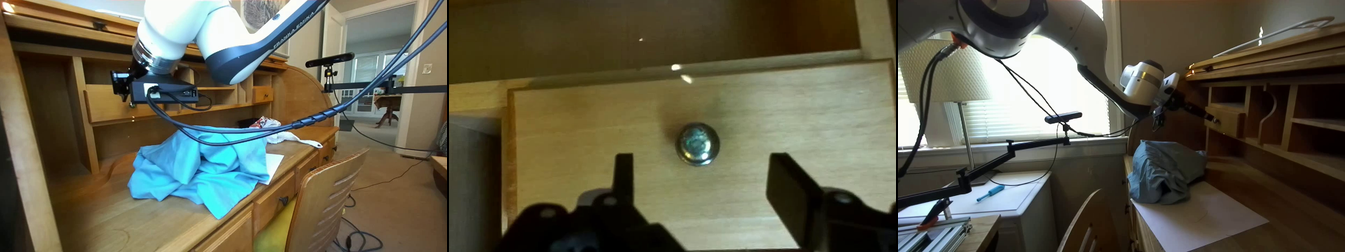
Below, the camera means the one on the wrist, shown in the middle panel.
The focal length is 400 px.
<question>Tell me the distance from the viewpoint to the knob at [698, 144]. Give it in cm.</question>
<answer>19.7 centimeters.</answer>
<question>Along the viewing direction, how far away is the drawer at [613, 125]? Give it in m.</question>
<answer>0.211 meters.</answer>
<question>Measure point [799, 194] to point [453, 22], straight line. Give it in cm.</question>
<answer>40.0 centimeters.</answer>
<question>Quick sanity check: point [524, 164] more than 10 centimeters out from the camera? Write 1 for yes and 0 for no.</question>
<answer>1</answer>
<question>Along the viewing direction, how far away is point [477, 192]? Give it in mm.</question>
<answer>298 millimeters.</answer>
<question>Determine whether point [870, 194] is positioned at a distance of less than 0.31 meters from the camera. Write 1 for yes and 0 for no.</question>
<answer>1</answer>
